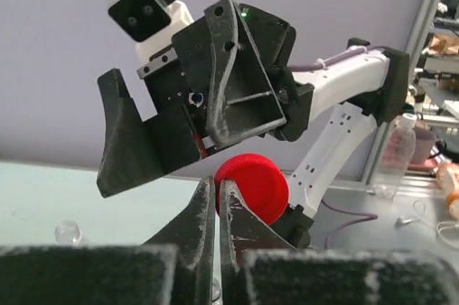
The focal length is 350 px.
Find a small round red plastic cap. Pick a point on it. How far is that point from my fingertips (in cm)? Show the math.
Where the fingertips would meet: at (218, 185), depth ≈ 14.9 cm
Small round red plastic cap: at (262, 185), depth ≈ 14.9 cm
Ahead = object depth − fingertip depth = 14.9 − 14.9 = 0.0 cm
Right of the fingertips ≈ 1.9 cm
Down from the fingertips ≈ 0.0 cm
Straight-line distance = √(ahead² + right² + down²) = √(0.0² + 1.9² + 0.0²) = 1.9 cm
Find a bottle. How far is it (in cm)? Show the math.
Position in the image: (395, 162)
Opposite edges: (381, 196), (413, 114)
Apparent span = √((413 − 381)² + (196 − 114)²) = 88 px
Physical span ≈ 21.4 cm
Distance from the camera = focal length × physical span ÷ apparent span = 350 × 21.4 ÷ 88 = 85.1 cm
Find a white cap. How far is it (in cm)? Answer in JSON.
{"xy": [409, 118], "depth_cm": 79.9}
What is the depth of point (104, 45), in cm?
79.7
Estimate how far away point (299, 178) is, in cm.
58.5
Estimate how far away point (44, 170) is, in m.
0.857
